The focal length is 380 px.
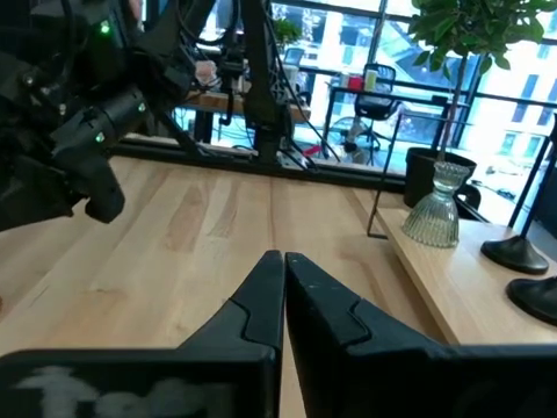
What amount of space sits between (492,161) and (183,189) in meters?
4.595

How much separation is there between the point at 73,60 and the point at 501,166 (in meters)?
4.965

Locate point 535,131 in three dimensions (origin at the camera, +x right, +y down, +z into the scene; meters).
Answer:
(2.832, -0.852, 4.335)

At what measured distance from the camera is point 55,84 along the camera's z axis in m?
0.274

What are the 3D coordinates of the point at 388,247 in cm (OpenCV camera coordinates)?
(15.5, 5.5, 55.1)

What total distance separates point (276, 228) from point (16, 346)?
0.348m

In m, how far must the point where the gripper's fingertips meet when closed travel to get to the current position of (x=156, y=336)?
0.251

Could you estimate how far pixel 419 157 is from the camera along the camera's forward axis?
69.2 cm

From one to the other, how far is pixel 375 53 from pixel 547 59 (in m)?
1.878

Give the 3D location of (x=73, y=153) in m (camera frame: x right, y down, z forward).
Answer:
(-0.159, -0.043, 0.283)

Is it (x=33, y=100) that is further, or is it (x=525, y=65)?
(x=525, y=65)

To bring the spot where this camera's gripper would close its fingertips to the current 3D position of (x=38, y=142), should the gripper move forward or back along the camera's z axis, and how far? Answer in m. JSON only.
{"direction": "forward", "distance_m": 0.171}

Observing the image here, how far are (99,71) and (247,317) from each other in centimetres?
30.5

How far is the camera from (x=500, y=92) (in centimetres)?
419.0

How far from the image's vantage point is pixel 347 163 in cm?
87.5

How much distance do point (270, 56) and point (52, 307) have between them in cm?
49.8

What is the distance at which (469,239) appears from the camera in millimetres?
508

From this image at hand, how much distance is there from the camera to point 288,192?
0.705 meters

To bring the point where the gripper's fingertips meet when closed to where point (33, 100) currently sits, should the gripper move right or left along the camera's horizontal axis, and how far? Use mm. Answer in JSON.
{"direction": "left", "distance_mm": 186}

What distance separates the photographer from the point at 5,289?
33.3 centimetres

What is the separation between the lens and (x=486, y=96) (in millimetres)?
4194

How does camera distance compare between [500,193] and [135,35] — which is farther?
[500,193]

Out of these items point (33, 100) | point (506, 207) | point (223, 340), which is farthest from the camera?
point (506, 207)

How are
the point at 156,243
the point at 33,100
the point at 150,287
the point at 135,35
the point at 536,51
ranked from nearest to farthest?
the point at 33,100 < the point at 135,35 < the point at 150,287 < the point at 156,243 < the point at 536,51

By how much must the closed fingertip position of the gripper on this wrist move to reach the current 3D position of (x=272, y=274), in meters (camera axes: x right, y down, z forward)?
(-0.005, -0.003, -0.021)

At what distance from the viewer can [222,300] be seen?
1.241 feet

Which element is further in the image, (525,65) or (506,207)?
(525,65)
